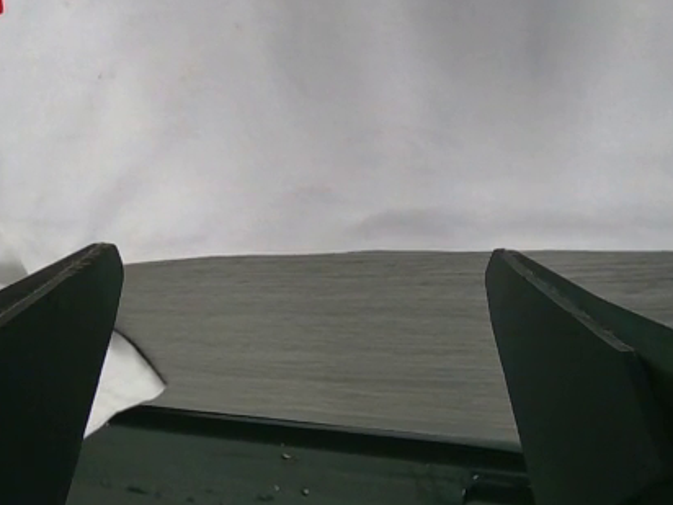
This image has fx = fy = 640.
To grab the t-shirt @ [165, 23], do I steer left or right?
Left
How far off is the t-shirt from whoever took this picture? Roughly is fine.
227 mm
